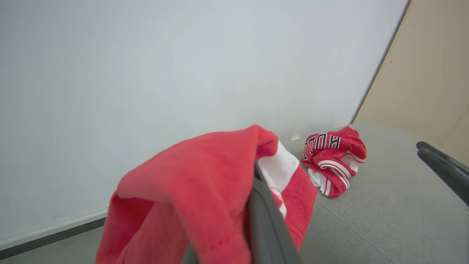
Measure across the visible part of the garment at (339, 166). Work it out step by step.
Physical span ~ 14.6 cm
Edge pixels: (323, 134), (349, 185)
Span in pixels = sqrt((349 - 323)**2 + (185 - 134)**2) = 57 px
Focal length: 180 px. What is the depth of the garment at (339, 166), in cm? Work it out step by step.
Distance = focal length * physical span / span in pixels = 180 * 14.6 / 57 = 46.1 cm
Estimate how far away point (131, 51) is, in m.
0.433
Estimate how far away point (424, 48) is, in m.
1.032
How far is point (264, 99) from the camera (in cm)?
79.6
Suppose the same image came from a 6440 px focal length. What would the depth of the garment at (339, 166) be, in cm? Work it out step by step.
Distance = focal length * physical span / span in pixels = 6440 * 14.6 / 57 = 1649.5 cm
